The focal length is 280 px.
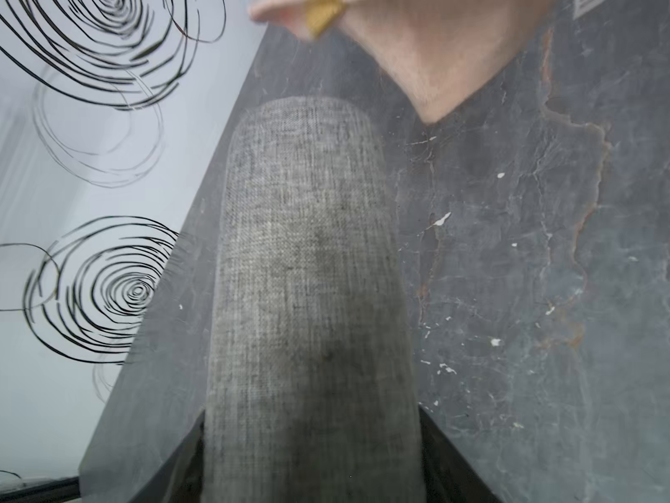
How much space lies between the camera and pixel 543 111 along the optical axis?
24.1 centimetres

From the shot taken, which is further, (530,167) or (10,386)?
(10,386)

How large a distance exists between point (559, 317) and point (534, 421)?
6.6 cm

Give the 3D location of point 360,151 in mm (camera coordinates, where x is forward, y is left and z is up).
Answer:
(104, -9, 34)

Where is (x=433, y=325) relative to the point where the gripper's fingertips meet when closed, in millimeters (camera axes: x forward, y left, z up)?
(148, -88, -7)

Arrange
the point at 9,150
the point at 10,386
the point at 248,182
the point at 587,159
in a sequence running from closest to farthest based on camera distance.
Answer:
the point at 248,182 < the point at 587,159 < the point at 9,150 < the point at 10,386

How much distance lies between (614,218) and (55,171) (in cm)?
72.6

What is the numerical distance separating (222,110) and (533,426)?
0.696 meters

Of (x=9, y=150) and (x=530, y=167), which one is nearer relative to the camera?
(x=530, y=167)

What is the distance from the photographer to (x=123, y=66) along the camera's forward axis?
1.586ft

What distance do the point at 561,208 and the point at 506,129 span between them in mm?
80

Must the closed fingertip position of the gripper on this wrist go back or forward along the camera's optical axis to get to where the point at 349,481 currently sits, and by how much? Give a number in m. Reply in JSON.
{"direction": "back", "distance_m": 0.026}

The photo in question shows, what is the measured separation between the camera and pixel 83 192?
0.490 m

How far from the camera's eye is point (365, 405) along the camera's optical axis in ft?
0.245

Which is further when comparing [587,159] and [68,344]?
[68,344]

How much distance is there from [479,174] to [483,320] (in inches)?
4.64

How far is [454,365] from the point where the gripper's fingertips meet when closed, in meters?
0.167

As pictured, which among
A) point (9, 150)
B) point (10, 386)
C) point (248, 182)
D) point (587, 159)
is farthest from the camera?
point (10, 386)

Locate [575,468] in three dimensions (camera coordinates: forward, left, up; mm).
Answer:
(175, -142, -121)

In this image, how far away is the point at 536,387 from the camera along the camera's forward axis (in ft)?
0.640

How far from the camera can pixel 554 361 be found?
0.636 ft

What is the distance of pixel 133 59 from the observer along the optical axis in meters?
0.491

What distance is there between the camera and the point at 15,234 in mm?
443

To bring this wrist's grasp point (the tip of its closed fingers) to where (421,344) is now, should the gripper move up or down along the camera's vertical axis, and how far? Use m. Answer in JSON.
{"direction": "down", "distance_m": 0.023}

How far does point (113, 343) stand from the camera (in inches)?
23.16

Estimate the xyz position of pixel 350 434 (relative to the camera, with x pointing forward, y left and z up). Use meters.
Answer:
(0.072, -0.004, -0.044)

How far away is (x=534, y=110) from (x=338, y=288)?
0.258 m
